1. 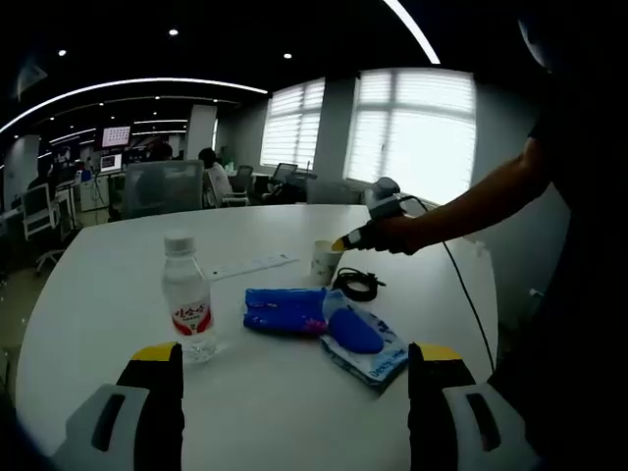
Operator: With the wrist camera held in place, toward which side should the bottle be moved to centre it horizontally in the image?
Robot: Right.
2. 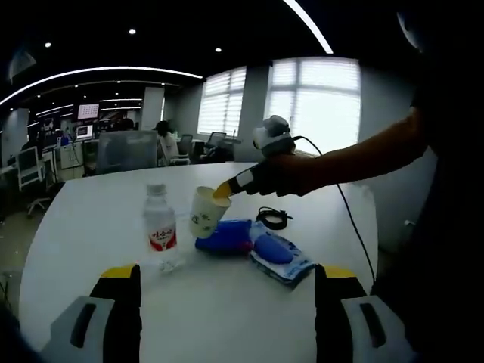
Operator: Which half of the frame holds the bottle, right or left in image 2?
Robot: Left.
